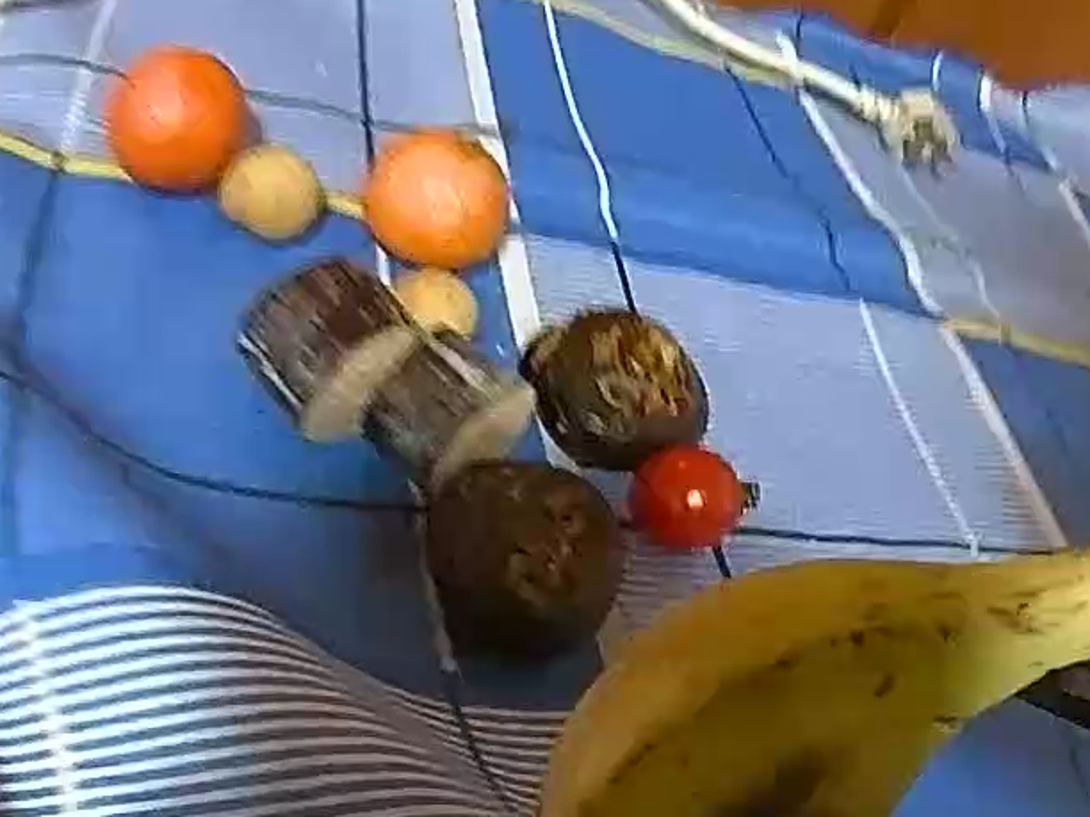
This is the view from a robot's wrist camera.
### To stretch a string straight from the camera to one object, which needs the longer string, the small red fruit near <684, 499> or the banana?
the small red fruit

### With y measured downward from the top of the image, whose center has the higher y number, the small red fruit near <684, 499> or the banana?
the banana

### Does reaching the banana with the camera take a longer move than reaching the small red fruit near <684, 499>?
no

